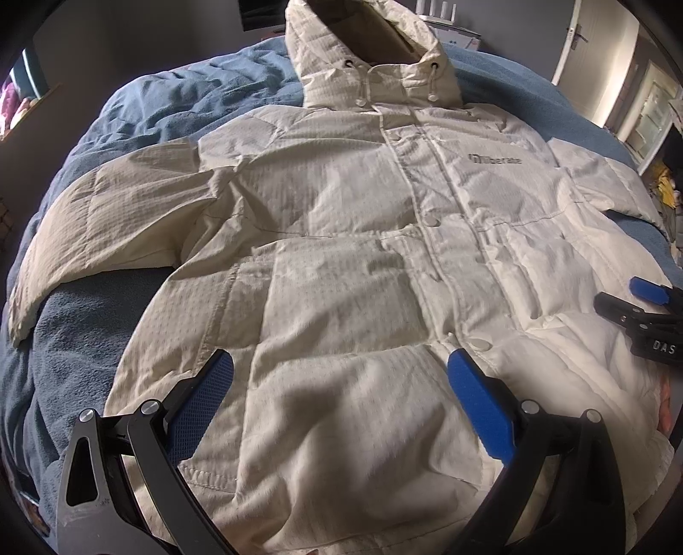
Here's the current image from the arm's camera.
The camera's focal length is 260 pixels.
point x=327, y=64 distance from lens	0.291 m
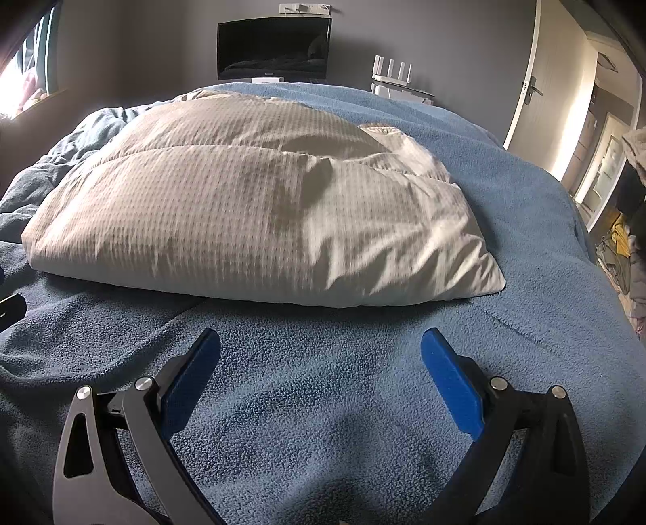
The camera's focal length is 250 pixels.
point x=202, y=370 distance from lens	0.087 m
